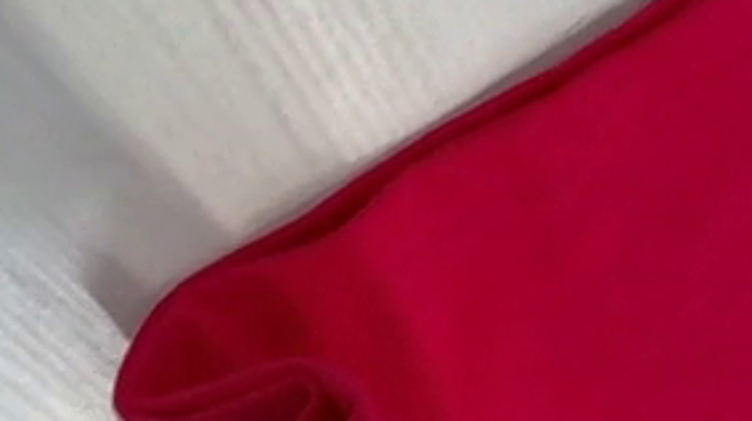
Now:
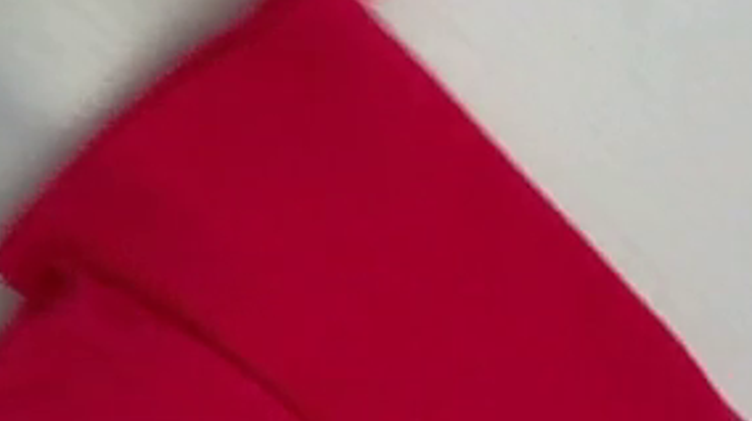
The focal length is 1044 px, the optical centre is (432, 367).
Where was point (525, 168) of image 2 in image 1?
out of view
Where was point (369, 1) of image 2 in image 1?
out of view
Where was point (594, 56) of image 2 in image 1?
out of view
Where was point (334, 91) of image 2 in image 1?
out of view
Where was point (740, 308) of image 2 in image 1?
out of view
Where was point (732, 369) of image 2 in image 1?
out of view
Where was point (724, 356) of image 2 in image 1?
out of view
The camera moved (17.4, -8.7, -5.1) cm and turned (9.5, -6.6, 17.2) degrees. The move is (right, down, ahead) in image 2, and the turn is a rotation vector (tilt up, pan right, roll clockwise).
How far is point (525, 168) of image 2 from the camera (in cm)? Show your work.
In image 1: out of view, so can't triangulate
Depth by eye ≈ 27.5 cm
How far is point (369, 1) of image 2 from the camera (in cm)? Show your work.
In image 1: out of view, so can't triangulate
Depth by eye ≈ 23.4 cm
